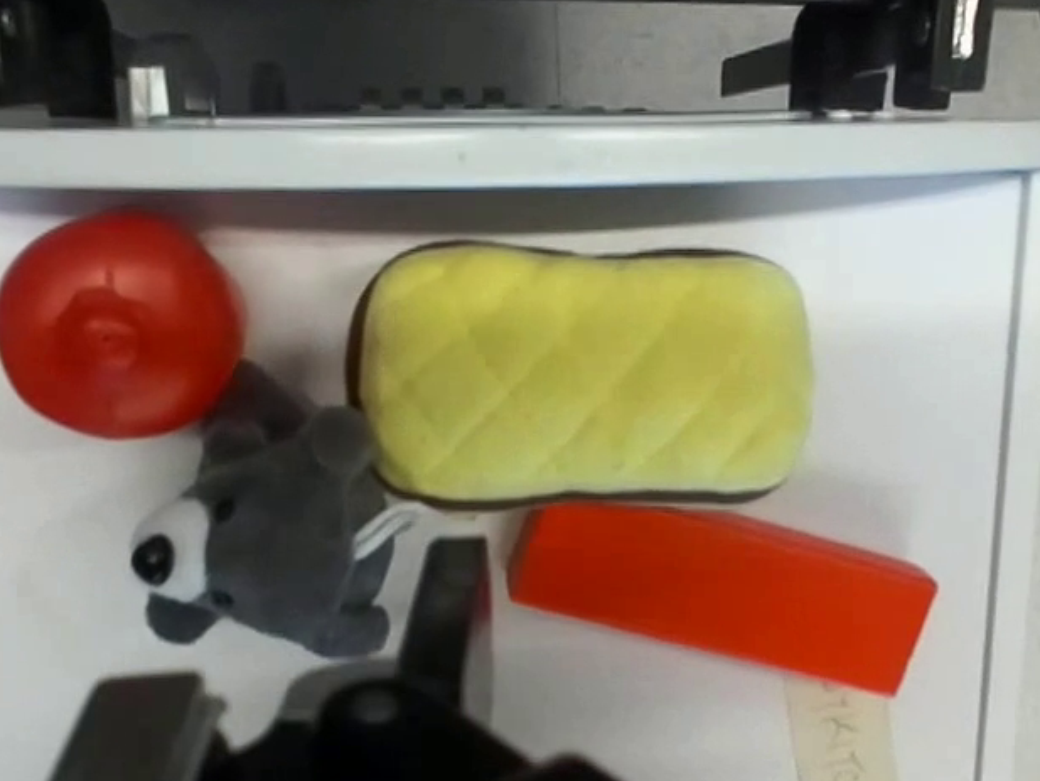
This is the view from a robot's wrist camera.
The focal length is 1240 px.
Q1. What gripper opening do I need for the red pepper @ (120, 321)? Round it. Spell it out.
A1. four centimetres

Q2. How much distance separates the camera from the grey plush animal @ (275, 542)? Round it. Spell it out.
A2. twenty-one centimetres

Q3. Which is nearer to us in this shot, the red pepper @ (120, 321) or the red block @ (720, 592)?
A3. the red pepper

